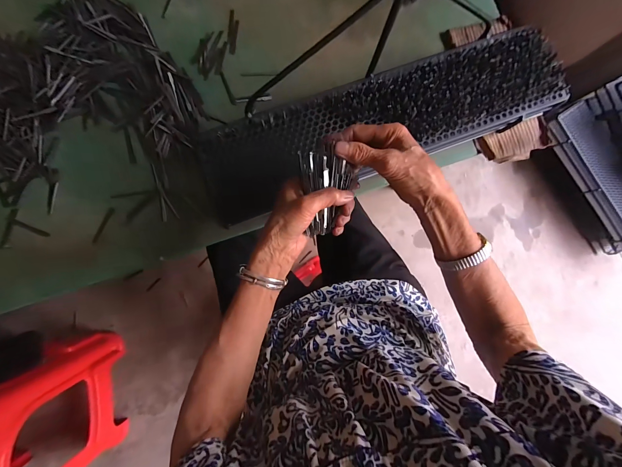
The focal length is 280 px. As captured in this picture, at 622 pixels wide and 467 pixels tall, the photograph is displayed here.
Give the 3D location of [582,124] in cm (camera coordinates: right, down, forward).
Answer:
(99.5, -40.1, 101.8)

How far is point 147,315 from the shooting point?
1.00m

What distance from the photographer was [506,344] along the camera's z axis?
0.33m

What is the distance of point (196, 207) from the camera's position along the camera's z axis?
460 millimetres

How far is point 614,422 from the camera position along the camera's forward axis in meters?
0.19

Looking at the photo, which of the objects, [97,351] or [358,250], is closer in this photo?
[358,250]

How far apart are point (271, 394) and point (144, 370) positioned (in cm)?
87.8

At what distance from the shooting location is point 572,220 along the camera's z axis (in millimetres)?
1170

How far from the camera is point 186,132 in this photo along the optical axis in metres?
0.48

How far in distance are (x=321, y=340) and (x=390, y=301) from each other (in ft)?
0.51

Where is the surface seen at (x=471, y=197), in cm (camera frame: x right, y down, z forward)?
(66.9, -14.9, 115.8)

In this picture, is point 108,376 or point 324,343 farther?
point 108,376

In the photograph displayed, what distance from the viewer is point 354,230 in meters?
0.59

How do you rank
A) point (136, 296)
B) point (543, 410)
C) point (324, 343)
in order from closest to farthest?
point (543, 410) → point (324, 343) → point (136, 296)

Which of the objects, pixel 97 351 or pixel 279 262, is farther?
pixel 97 351

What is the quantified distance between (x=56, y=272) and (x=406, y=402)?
526mm

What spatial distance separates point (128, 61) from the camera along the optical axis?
0.48 metres

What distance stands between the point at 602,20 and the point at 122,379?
208.8 cm

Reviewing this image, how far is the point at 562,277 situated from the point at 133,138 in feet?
5.06

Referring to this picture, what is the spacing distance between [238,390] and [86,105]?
0.52 meters

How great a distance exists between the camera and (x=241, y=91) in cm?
49.4

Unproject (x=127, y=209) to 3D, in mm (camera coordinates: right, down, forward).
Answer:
(-310, -40, 468)

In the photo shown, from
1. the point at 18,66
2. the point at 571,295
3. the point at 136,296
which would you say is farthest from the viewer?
the point at 571,295
